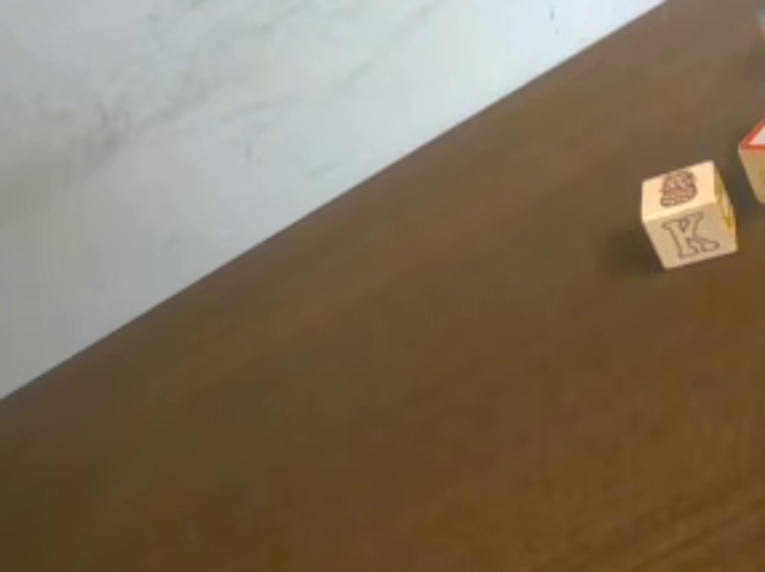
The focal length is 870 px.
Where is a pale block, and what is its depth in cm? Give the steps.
Location: (683, 204)
Endpoints: (675, 173), (700, 260)
Apparent size = sqrt((700 - 675)**2 + (260 - 173)**2) = 91 px
Real size ~ 3.8 cm
Depth = focal length * real size / apparent size = 870 * 3.8 / 91 = 36.3 cm
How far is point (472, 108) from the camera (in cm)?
61.1
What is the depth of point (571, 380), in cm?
35.7
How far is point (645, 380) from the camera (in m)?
0.335
